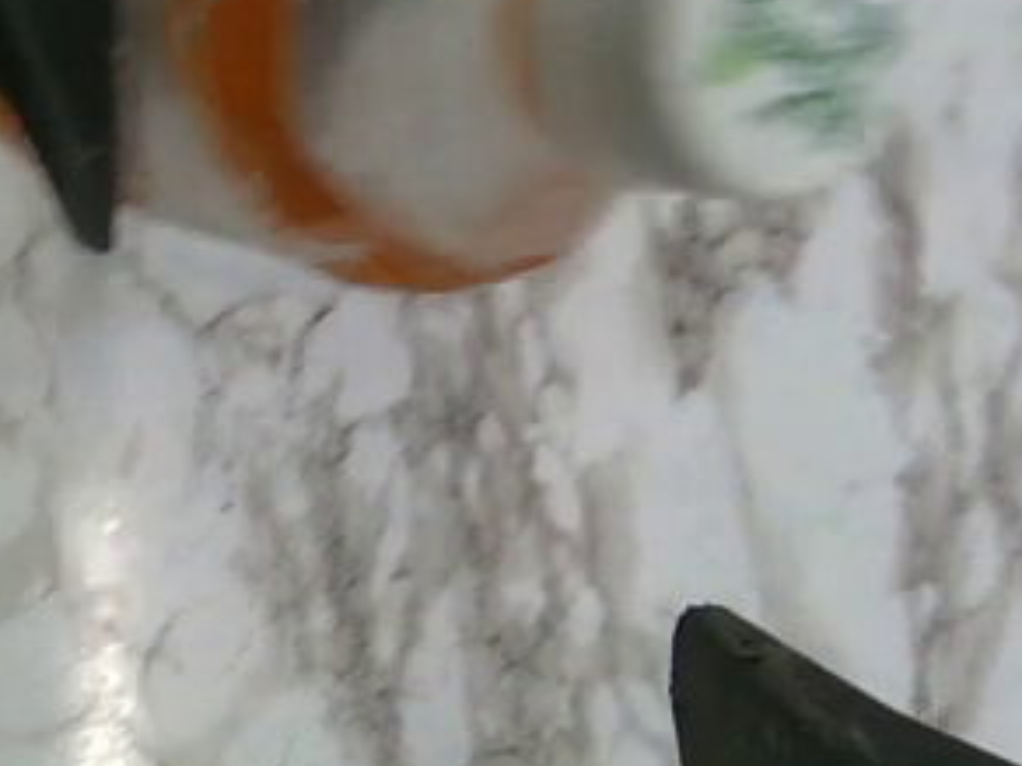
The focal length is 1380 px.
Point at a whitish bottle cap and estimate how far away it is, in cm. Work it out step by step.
Pixel: (726, 12)
Endpoints: (537, 24), (915, 24)
Span in the image = 915 - 537 = 378 px
Real span ≈ 3.3 cm
Distance = focal length · real span / span in the image = 1380 · 3.3 / 378 = 12.0 cm
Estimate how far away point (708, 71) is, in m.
0.115
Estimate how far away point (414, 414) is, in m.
0.461
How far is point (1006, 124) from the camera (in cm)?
51.6
